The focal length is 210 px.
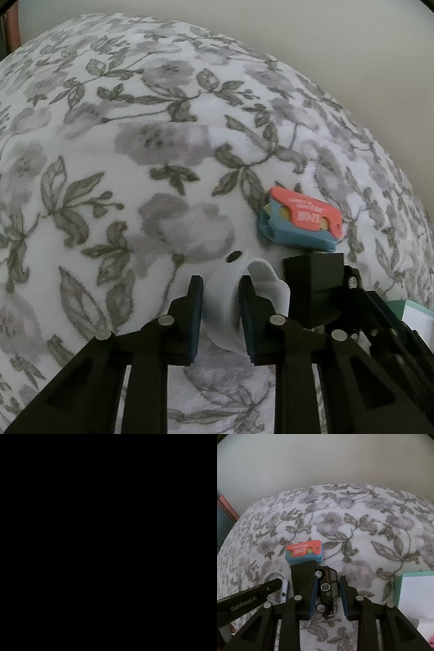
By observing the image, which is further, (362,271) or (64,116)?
(362,271)

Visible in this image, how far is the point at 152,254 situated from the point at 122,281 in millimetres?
27

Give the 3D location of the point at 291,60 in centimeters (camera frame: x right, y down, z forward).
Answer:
(13.7, -29.6, 28.4)

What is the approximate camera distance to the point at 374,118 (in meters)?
0.28

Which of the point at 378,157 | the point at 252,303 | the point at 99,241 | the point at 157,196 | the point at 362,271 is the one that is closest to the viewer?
the point at 252,303

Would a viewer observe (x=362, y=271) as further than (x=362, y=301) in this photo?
Yes

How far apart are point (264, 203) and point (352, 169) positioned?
15.3 centimetres

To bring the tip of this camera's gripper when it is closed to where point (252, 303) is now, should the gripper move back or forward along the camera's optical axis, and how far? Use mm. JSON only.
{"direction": "back", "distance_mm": 39}

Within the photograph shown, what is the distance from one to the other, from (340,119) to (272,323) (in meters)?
0.31

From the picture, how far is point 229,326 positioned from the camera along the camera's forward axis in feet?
0.34

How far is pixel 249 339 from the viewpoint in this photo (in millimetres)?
69

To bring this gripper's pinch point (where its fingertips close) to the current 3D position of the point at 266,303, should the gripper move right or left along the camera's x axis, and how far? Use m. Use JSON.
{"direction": "right", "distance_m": 0.023}

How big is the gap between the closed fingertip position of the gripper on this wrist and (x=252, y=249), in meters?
0.04

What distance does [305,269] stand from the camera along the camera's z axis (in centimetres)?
12.1

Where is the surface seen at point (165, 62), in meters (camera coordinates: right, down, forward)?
(-0.064, -0.195, 0.197)

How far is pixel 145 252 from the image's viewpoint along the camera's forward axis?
0.12 metres

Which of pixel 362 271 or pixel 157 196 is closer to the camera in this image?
pixel 157 196

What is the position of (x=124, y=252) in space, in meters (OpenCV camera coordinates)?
(-0.059, 0.022, 0.120)

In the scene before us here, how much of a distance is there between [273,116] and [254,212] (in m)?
0.12

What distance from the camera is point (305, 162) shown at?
182 mm

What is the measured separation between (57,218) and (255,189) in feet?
0.50

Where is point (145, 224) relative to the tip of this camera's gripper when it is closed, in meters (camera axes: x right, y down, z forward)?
(-0.048, -0.038, 0.002)

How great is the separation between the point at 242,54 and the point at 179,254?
1.012 feet

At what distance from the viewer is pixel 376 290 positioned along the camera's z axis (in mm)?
165

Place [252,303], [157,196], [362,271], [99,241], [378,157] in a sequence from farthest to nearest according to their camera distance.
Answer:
[378,157] > [362,271] > [157,196] > [99,241] > [252,303]

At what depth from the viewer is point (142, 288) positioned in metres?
0.12

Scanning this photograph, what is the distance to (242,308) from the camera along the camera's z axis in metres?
0.09
